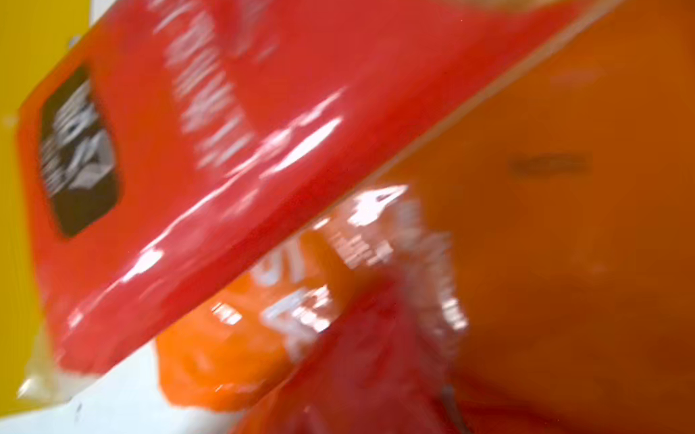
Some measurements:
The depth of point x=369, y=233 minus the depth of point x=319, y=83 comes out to 3.0 cm.
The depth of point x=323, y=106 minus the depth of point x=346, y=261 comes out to -3.5 cm.
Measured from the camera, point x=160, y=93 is 10.1 cm away.
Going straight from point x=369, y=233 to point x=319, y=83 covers 4.1 cm.
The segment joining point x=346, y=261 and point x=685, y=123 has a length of 7.9 cm.
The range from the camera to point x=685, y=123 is 8.4 cm.
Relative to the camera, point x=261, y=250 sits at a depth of 10.2 cm.
